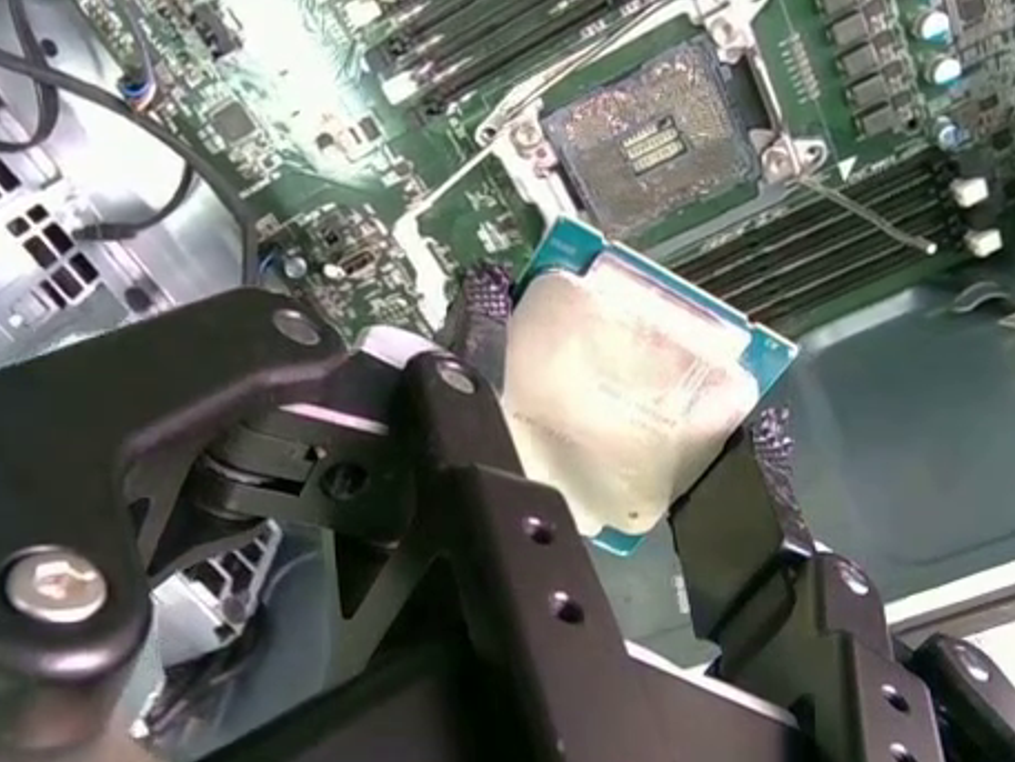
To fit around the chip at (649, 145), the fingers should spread 5.7 centimetres.
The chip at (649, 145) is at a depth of 29.3 centimetres.
